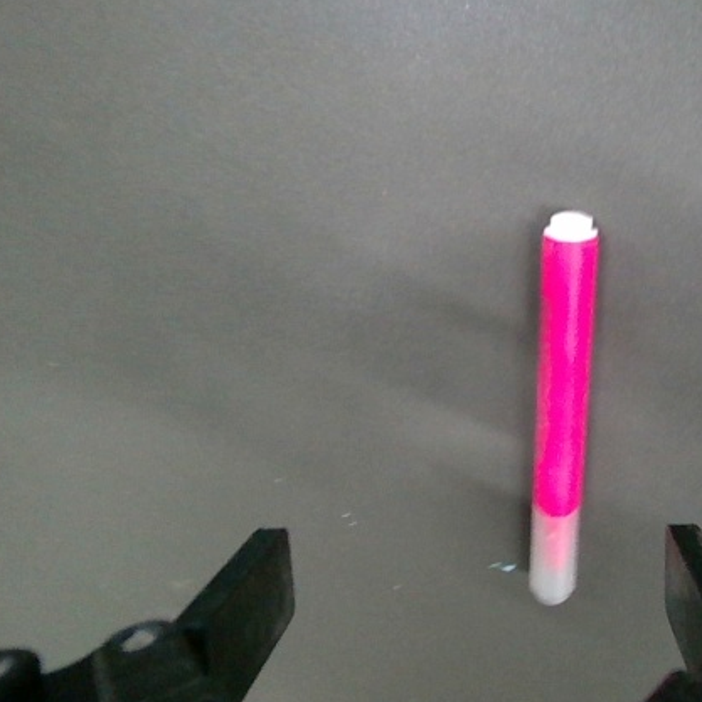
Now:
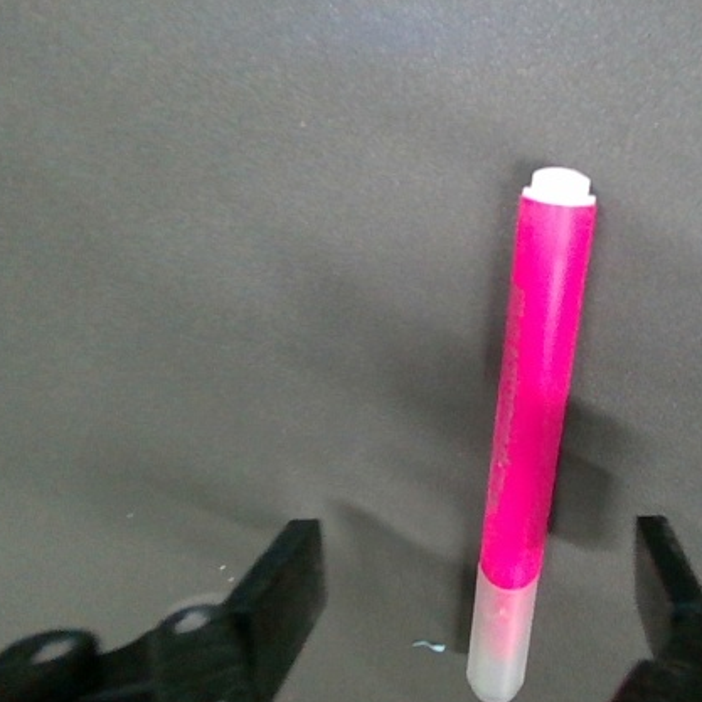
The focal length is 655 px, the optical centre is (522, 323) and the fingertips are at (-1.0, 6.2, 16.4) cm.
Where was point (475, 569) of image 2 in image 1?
[528, 500]
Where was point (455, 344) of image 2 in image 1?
[494, 315]
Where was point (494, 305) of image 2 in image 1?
[524, 282]
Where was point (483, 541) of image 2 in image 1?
[534, 481]
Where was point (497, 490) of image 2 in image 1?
[542, 445]
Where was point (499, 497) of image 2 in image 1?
[543, 450]
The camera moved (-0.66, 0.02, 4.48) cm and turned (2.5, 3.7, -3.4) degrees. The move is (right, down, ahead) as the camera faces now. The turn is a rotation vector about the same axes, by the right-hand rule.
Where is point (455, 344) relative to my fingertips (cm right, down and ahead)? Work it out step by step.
Match in image 1: (494, 315)
Lens distortion: small
Without the rotation = (494, 315) rotated by (-2.5, -3.7, 3.4) degrees = (451, 341)
Parallax in x = 451 − 455 = -4 px, too small to triangulate
Estimated depth ≈ 15.0 cm
Right of the camera = (x − centre x) × depth ÷ focal length = (455 − 522) × 15.0 ÷ 655 = -1.5 cm
Down from the camera = (y − centre y) × depth ÷ focal length = (344 − 323) × 15.0 ÷ 655 = 0.5 cm
Offset = (right, down, depth) − fingertips = (-1.5, 0.5, 15.0) − (-1.0, 6.2, 16.4) = (-0.5, -5.7, -1.4) cm
Would closing now pinch that exact spot? no
